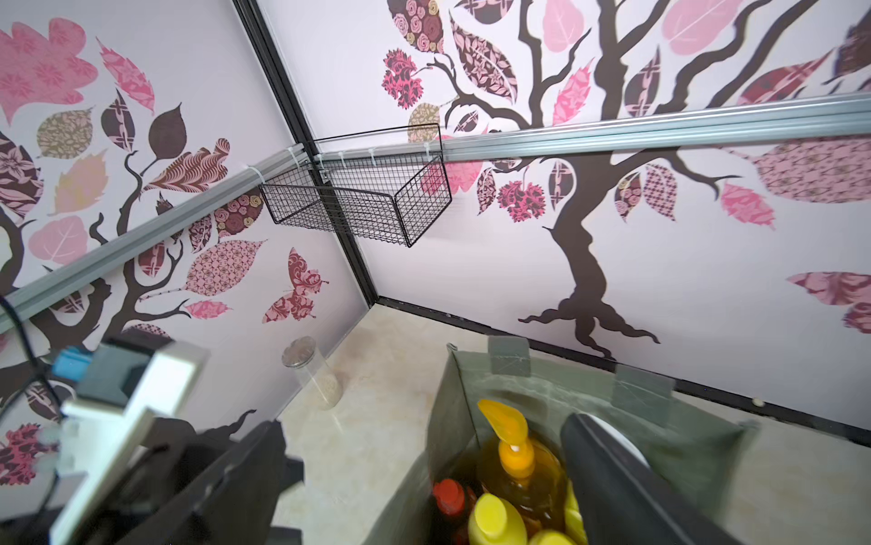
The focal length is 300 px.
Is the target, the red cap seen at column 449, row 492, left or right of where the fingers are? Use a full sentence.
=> Relative to my fingers, the red cap seen at column 449, row 492 is on my right.
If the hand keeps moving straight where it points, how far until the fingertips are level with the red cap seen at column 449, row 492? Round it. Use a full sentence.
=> In the gripper's forward direction, the gap from the tips to the red cap seen at column 449, row 492 measures 11 centimeters.
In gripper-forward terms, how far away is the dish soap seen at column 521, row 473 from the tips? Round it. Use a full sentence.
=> Measured along the approach axis, the fingertips are short of the dish soap seen at column 521, row 473 by 13 centimeters.
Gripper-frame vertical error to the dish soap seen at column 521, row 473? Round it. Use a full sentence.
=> In the gripper's frame, the vertical correction needed to align with the dish soap seen at column 521, row 473 is 23 centimeters down.
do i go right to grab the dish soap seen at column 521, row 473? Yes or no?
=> Yes.
